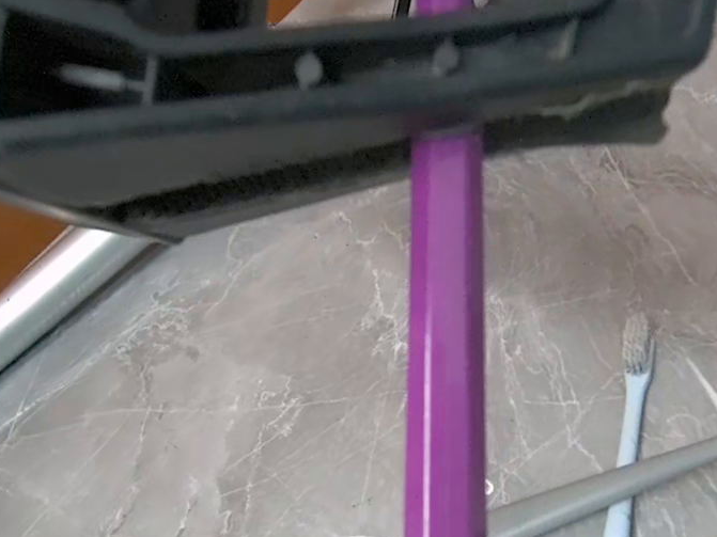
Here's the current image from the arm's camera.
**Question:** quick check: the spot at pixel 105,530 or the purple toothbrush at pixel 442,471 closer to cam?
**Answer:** The purple toothbrush at pixel 442,471.

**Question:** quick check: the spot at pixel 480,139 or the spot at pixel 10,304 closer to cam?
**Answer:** The spot at pixel 480,139.

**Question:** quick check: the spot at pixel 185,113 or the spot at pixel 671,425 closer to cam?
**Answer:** The spot at pixel 185,113.

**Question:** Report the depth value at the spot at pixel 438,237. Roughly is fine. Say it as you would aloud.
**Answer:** Nine centimetres.

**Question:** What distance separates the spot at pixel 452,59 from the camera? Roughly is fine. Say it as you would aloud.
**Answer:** Eight centimetres.

